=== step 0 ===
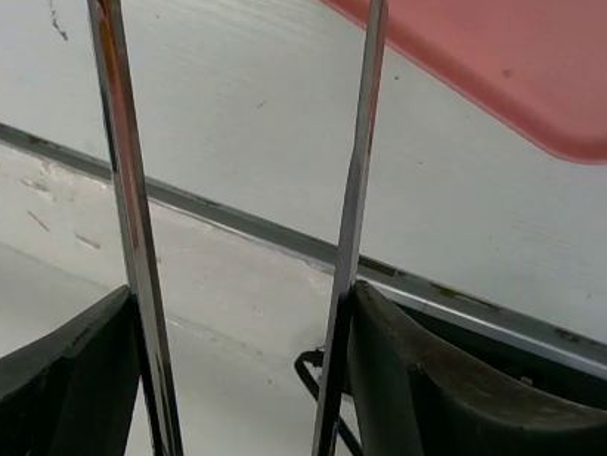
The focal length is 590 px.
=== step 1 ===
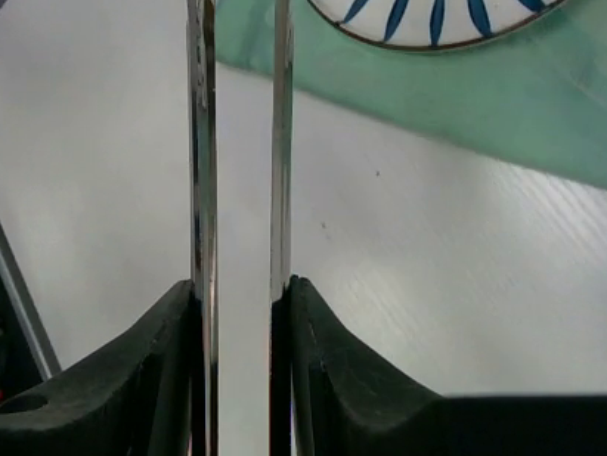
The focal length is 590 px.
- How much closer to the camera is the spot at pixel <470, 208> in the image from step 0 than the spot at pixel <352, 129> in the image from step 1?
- 0.054 m
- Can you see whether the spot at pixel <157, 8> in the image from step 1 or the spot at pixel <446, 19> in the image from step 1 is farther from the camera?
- the spot at pixel <157, 8> in the image from step 1
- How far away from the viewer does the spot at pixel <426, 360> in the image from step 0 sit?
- around 0.091 m
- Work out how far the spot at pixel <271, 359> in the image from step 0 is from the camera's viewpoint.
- around 0.389 m
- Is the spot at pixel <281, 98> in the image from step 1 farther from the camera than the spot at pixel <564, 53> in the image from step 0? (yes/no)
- yes
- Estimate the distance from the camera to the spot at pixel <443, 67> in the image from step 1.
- around 0.314 m
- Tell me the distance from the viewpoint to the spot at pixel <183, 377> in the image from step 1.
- around 0.108 m
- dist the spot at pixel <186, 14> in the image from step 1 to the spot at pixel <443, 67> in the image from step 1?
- around 0.192 m
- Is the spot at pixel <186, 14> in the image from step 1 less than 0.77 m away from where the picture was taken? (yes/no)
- yes
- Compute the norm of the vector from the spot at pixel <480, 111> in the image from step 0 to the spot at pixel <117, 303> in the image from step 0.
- around 0.195 m
